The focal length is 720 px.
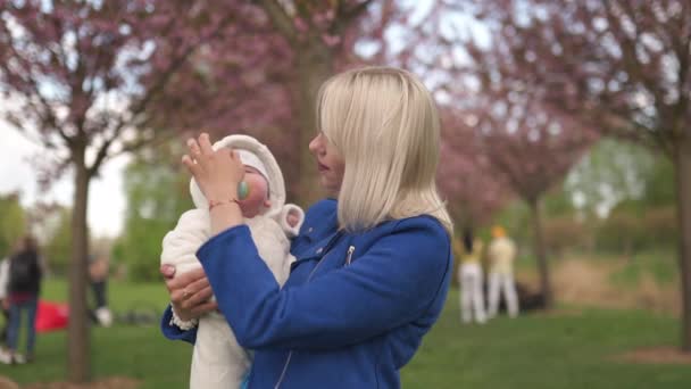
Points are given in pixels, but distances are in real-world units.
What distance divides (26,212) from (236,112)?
2915mm

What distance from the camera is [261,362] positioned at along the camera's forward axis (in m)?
1.82

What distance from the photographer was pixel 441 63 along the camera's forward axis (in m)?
14.7

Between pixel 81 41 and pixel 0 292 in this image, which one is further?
pixel 0 292

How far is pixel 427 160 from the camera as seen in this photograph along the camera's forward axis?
1.80 meters

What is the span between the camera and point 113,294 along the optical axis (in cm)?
2941

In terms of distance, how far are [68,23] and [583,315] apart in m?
12.3

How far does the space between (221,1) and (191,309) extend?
6575 mm

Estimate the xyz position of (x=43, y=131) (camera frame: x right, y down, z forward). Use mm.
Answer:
(-3385, -708, 8062)

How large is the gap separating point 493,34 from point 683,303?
19.3 feet

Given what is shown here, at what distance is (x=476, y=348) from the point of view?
10602mm

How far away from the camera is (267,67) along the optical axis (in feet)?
33.4

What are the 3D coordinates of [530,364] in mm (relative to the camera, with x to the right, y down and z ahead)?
(2337, 2150, 9094)

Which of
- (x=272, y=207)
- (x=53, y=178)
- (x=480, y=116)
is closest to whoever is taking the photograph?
(x=272, y=207)

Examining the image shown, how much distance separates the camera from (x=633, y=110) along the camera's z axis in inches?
386

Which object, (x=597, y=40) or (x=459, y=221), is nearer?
(x=597, y=40)

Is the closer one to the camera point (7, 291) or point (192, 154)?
point (192, 154)

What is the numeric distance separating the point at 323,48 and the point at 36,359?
283 inches

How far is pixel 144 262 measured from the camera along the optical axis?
1689 inches

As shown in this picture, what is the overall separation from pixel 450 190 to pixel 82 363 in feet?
67.7

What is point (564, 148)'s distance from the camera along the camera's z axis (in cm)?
1883

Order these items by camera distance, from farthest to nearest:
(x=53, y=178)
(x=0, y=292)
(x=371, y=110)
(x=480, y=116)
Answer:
(x=480, y=116) > (x=0, y=292) > (x=53, y=178) > (x=371, y=110)

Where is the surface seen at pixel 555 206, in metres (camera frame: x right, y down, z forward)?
(18.98, 1.08, 65.06)
